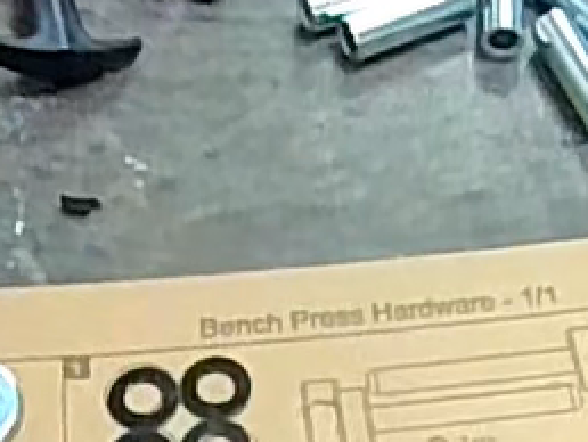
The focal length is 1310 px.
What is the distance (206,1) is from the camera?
0.51 metres

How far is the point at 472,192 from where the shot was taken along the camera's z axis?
0.45 m

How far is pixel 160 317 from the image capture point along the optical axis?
0.38 meters

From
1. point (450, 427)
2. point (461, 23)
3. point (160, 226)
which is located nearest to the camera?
point (450, 427)

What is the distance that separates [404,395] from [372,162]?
112mm

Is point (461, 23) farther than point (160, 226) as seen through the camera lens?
Yes

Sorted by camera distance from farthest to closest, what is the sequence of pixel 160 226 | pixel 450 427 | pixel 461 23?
pixel 461 23 → pixel 160 226 → pixel 450 427

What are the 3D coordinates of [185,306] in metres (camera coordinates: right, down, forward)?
(-0.032, 0.025, 0.386)

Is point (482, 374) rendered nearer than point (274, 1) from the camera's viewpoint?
Yes

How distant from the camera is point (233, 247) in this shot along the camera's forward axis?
43.2 cm

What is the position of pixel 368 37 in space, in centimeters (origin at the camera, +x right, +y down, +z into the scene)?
(2.7, -6.6, 48.3)

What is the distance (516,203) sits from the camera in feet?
1.45

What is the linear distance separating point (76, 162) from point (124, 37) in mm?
56

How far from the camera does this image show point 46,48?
1.543 feet

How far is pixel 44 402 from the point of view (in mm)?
361

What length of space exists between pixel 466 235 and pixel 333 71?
3.47 inches

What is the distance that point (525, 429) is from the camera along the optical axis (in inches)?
14.09

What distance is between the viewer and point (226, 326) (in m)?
0.38

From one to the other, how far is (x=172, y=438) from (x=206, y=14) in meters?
0.20

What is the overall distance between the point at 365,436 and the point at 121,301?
8.4 cm

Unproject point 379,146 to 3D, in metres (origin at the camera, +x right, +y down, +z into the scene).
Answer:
(0.030, -0.026, 0.459)

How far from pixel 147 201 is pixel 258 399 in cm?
10.7
